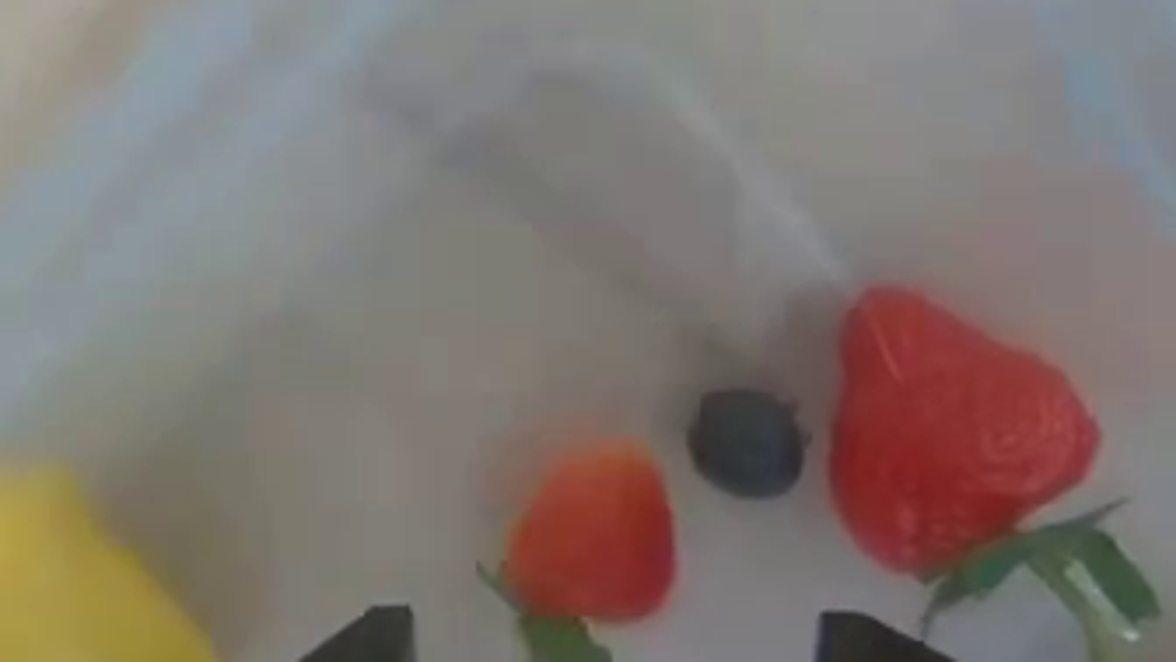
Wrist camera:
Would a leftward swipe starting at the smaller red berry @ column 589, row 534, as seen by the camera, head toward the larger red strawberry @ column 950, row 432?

No

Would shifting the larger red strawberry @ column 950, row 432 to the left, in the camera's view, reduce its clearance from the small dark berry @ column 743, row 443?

Yes

